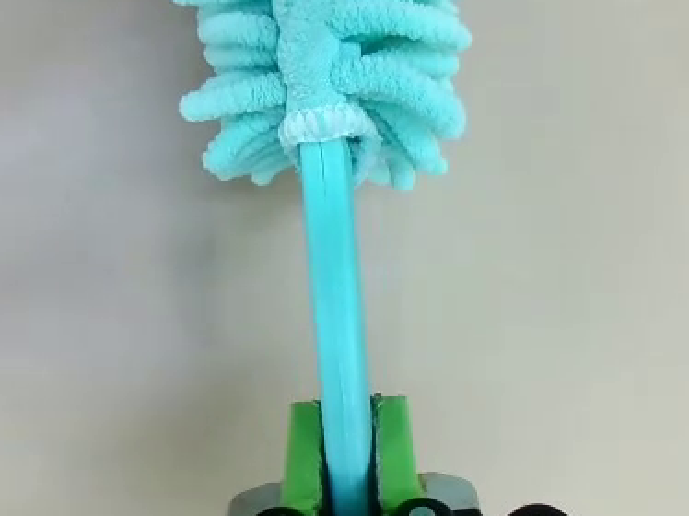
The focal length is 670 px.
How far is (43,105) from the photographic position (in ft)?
0.767

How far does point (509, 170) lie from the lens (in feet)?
0.925

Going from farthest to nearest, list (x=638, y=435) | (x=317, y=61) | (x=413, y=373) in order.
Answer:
(x=638, y=435) → (x=413, y=373) → (x=317, y=61)

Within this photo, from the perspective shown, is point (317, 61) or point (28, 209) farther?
point (28, 209)

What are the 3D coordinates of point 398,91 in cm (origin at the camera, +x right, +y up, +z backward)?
(1.0, 3.1, -12.1)

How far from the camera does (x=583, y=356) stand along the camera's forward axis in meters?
0.293

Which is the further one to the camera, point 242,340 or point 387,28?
point 242,340

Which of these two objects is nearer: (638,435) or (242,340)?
(242,340)

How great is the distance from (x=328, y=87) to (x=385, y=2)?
0.019 metres

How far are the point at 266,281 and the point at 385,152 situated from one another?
13.0 cm

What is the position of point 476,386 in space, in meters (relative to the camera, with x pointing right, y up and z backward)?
(0.057, -0.055, -0.280)

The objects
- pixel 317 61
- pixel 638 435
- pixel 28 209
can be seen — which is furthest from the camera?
pixel 638 435

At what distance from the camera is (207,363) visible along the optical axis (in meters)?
0.251

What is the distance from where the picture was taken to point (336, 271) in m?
0.126

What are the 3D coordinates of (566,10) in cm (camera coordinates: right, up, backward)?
(10.6, 11.6, -29.0)

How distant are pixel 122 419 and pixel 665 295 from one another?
0.256 meters

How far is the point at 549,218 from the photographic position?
0.287 meters

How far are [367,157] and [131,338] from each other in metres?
0.150

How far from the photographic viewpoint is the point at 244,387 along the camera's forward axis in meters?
0.255

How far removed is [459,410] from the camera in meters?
0.278

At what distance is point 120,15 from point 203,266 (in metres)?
0.105

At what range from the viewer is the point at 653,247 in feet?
0.994

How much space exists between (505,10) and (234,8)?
0.194 m
